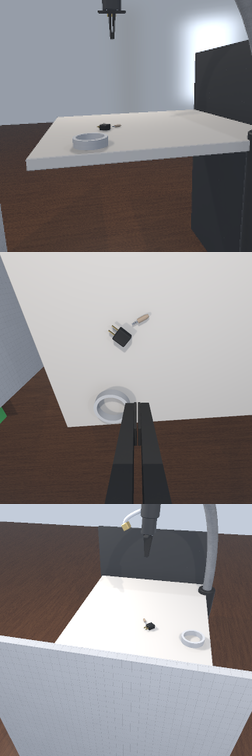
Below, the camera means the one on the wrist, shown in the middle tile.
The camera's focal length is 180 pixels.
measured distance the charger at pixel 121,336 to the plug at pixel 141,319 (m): 0.053
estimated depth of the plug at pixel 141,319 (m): 0.375
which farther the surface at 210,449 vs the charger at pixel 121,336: surface at 210,449
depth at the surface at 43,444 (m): 1.665
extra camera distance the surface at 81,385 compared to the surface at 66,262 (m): 0.130
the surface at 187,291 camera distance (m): 0.351
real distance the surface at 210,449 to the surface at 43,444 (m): 1.458
